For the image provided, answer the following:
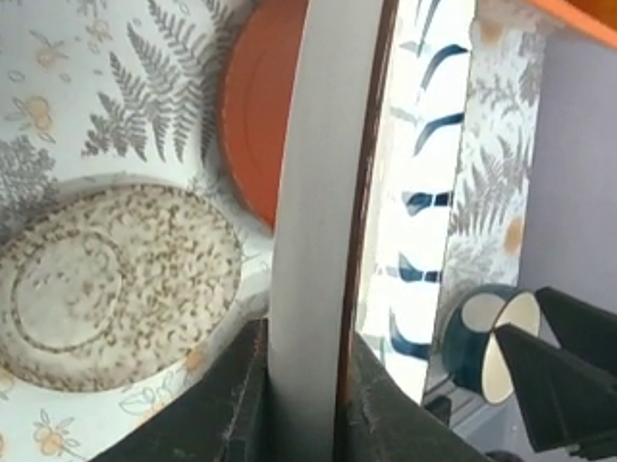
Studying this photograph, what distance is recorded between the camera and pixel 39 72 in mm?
359

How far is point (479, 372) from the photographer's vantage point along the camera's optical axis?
0.68 m

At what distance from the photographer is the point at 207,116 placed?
1.452ft

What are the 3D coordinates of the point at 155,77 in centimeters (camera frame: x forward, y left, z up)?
(40.9, 8.2, 8.2)

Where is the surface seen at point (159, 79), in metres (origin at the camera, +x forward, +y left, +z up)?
(0.412, 0.081, 0.082)

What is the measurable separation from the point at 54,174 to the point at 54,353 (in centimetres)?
9.4

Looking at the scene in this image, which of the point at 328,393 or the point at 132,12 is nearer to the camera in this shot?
the point at 328,393

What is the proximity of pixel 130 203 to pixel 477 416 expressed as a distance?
514 millimetres

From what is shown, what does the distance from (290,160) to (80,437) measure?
37.3 centimetres

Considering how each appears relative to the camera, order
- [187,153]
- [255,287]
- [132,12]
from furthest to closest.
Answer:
[255,287]
[187,153]
[132,12]

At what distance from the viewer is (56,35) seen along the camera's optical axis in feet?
1.19

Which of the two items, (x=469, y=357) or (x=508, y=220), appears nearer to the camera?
(x=469, y=357)

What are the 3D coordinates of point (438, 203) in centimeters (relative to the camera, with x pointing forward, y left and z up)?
(24.1, -4.1, 0.9)

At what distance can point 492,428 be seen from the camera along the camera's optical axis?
84.3cm

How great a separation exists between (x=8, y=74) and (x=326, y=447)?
29.7 centimetres

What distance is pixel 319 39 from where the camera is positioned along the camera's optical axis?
100 mm

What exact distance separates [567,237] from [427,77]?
0.66 meters

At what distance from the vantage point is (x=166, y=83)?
416mm

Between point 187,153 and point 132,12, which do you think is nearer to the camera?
point 132,12

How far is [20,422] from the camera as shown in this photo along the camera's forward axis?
0.40m

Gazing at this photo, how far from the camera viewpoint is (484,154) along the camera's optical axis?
70.8cm

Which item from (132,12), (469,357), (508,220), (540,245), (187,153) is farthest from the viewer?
(540,245)

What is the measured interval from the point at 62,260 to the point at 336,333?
0.31 metres
